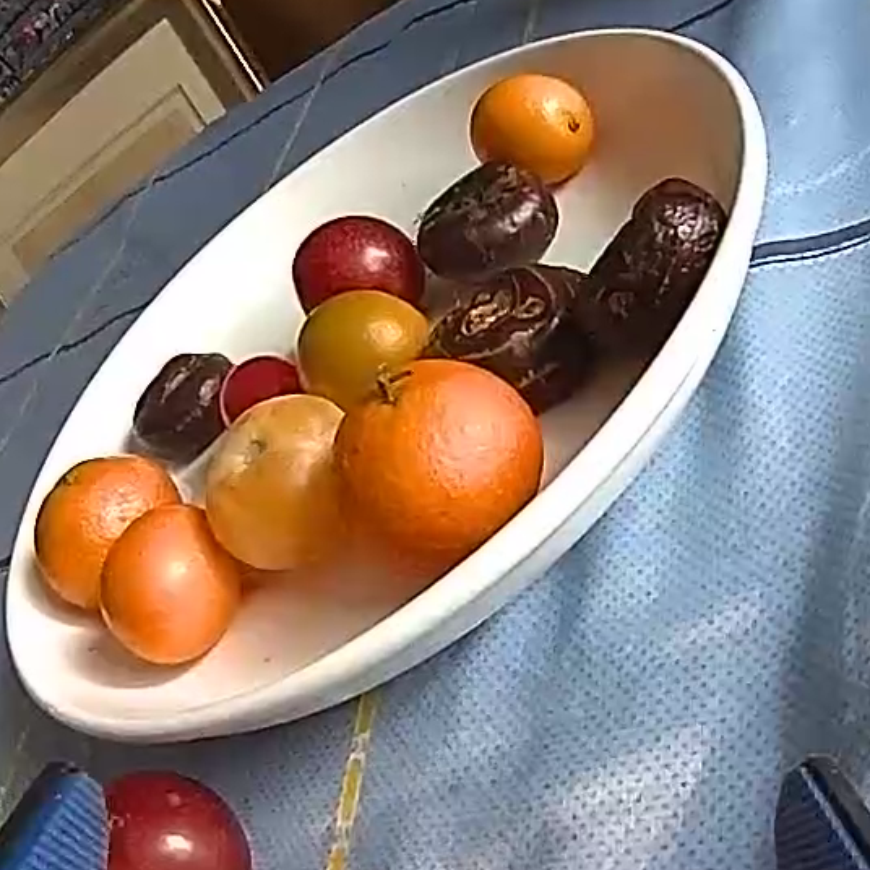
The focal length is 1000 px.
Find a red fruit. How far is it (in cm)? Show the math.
Pixel: (353, 254)
Edges: (292, 266), (420, 259)
Size in pixels = sqrt((420 - 292)**2 + (266 - 259)**2) = 128 px
Actual size ~ 3.7 cm
Distance from the camera = focal length * actual size / size in pixels = 1000 * 3.7 / 128 = 28.9 cm
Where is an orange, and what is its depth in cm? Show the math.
Pixel: (442, 452)
Edges: (368, 525), (508, 385)
Size in pixels = sqrt((508 - 368)**2 + (525 - 385)**2) = 198 px
Actual size ~ 4.0 cm
Distance from the camera = focal length * actual size / size in pixels = 1000 * 4.0 / 198 = 20.2 cm
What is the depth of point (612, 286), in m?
0.199
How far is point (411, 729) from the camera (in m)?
0.211
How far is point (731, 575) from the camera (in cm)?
18.6
